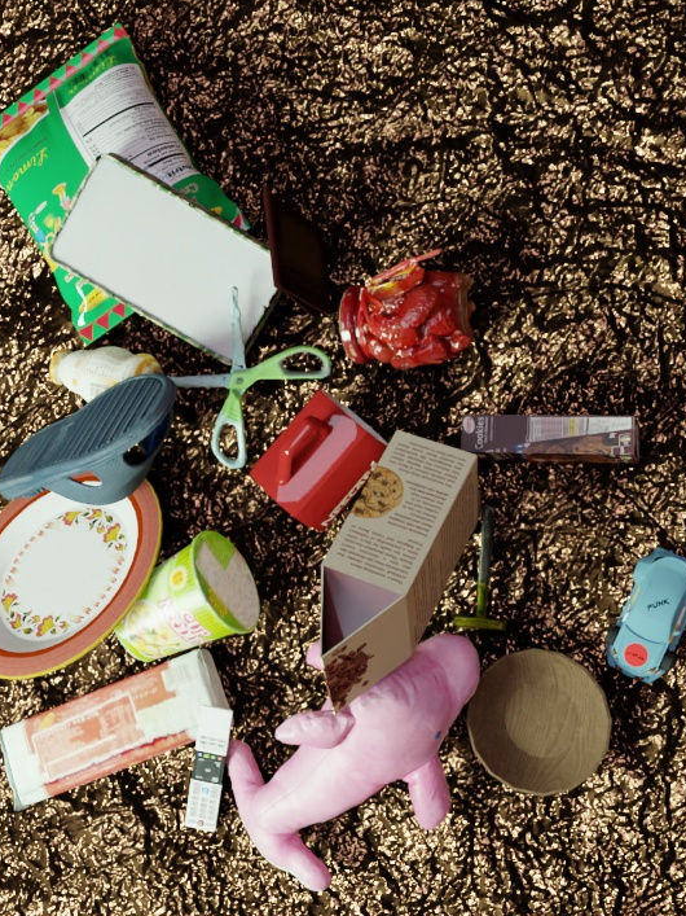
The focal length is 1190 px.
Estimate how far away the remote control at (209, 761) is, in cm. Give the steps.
Opposite edges: (216, 707), (201, 831)
Real span across the view ≈ 11.1 cm
Span in pixels = √((216 − 201)² + (831 − 707)²) = 125 px
Depth = focal length × real span / span in pixels = 1190 × 11.1 / 125 = 105.7 cm
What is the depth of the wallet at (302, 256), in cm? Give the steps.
Opposite edges: (265, 185), (327, 311)
Real span across the view ≈ 12.5 cm
Span in pixels = √((327 − 265)² + (311 − 185)²) = 140 px
Depth = focal length × real span / span in pixels = 1190 × 12.5 / 140 = 106.2 cm
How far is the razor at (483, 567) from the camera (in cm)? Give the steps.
Opposite edges: (484, 505), (483, 630)
Real span across the view ≈ 10.7 cm
Span in pixels = √((484 − 483)² + (630 − 505)²) = 125 px
Depth = focal length × real span / span in pixels = 1190 × 10.7 / 125 = 101.9 cm
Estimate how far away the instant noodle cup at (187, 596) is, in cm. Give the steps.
Opposite edges: (114, 630), (256, 587)
Real span across the view ≈ 13.3 cm
Span in pixels = √((256 − 114)² + (630 − 587)²) = 148 px
Depth = focal length × real span / span in pixels = 1190 × 13.3 / 148 = 106.9 cm
